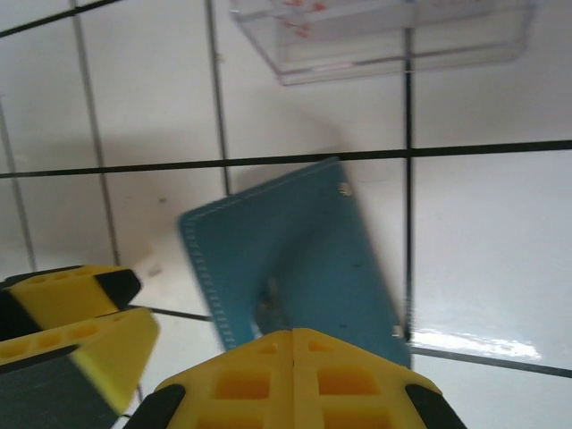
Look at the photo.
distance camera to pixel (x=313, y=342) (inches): 3.2
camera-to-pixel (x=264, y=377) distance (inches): 2.7
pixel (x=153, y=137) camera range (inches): 8.5
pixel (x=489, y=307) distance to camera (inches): 6.4
